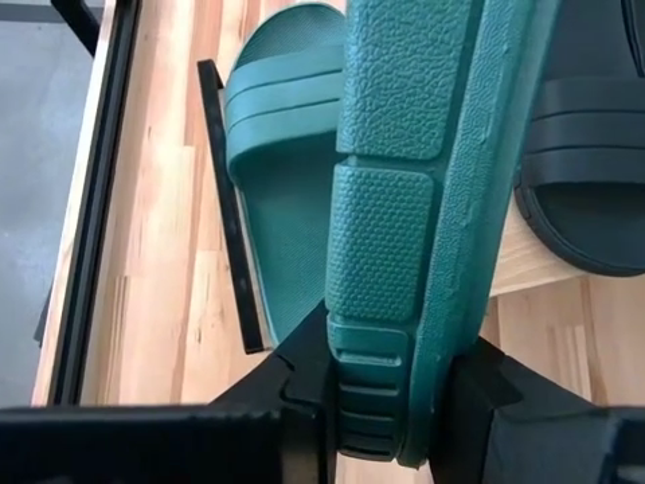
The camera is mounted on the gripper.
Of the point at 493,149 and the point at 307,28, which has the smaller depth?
the point at 493,149

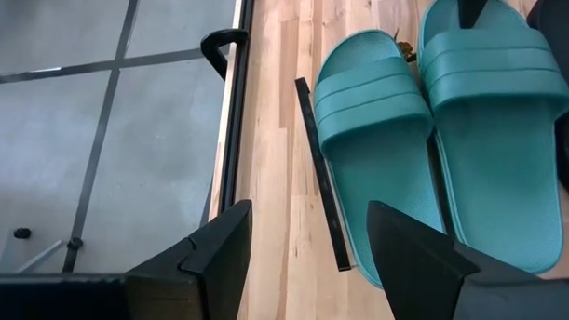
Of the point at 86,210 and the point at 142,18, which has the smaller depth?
the point at 86,210

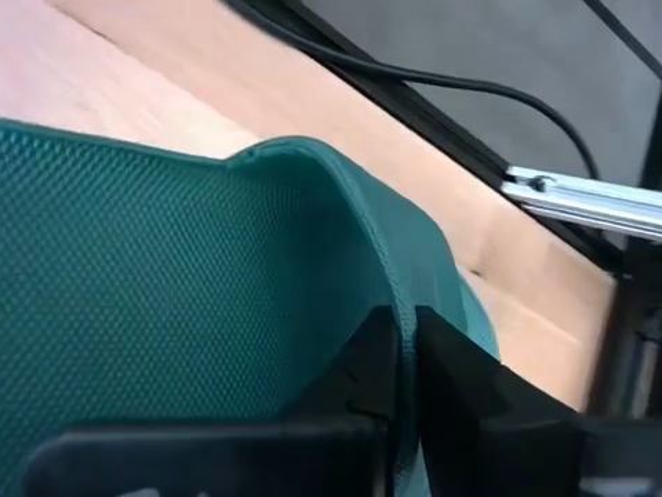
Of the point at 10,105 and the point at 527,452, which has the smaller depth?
the point at 527,452

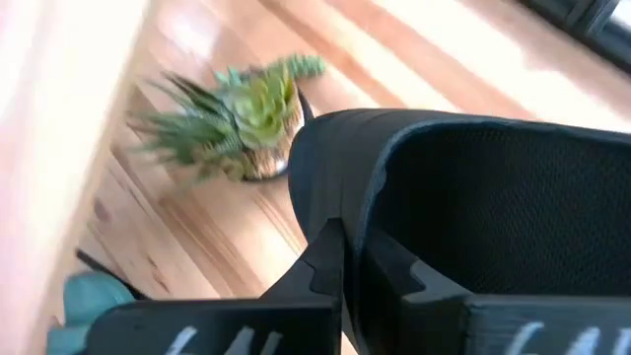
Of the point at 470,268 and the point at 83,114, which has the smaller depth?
the point at 470,268

